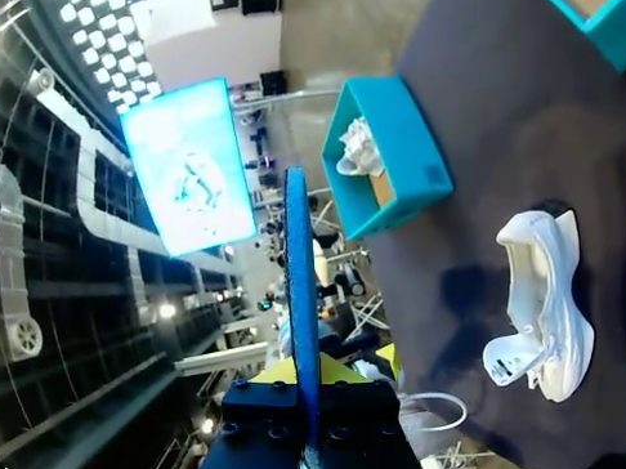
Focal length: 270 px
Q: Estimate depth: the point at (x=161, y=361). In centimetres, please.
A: Approximately 484.7 centimetres
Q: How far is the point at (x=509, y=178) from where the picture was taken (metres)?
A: Approximately 0.343 metres
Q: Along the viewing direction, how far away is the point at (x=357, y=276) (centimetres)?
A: Approximately 374.1 centimetres
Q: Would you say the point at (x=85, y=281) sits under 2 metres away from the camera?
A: Nope
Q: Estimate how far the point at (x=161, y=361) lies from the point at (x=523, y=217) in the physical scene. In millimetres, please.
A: Approximately 6472 millimetres
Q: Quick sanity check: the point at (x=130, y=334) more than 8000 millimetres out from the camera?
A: Nope
